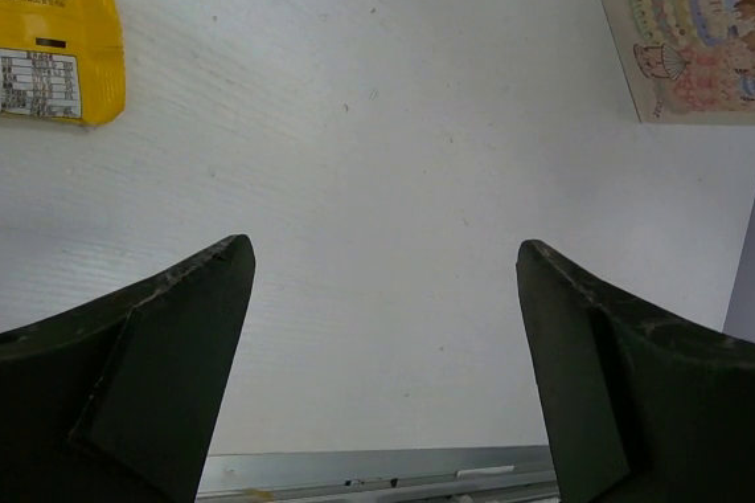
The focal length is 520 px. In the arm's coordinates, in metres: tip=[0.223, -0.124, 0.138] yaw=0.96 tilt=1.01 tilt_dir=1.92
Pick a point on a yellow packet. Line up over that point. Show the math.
Yellow packet: at (54, 23)
Going straight down, the gripper lands at: (214, 203)
Offset right in the image ~ -0.060 m
Offset up in the image ~ 0.072 m
Image right, in the arm's axes = (cos(yaw), sin(yaw)) = (cos(0.96), sin(0.96)) = (0.574, 0.819)
Image up, in the arm's axes = (-sin(yaw), cos(yaw)) = (-0.819, 0.574)
Move = offset right * image right + offset up * image up = -0.060 * (0.574, 0.819) + 0.072 * (-0.819, 0.574) = (-0.093, -0.008) m
New position = tip + move = (0.223, -0.124) + (-0.093, -0.008) = (0.130, -0.132) m
Length of the move = sqrt((-0.093)**2 + (-0.008)**2) = 0.093 m
Lined up to begin with (within 0.02 m)? 0.093 >= 0.02, so no
